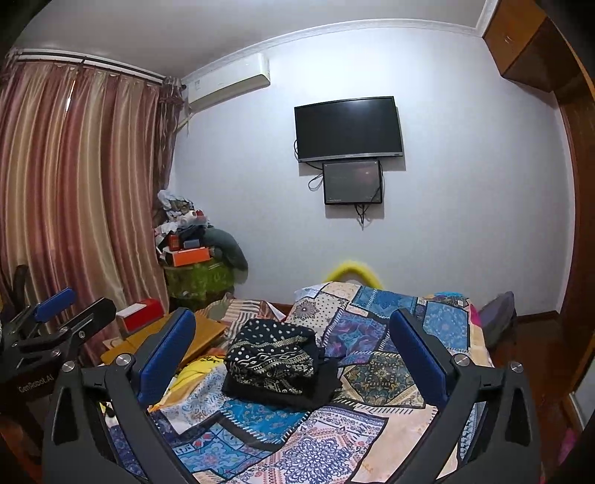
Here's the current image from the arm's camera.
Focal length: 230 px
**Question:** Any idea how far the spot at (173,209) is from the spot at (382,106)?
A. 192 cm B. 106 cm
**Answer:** A.

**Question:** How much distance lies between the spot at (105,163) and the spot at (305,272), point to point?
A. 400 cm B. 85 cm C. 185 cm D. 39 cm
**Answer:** C.

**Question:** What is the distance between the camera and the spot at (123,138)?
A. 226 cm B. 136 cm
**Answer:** B.

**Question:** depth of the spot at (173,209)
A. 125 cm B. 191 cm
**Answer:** B.

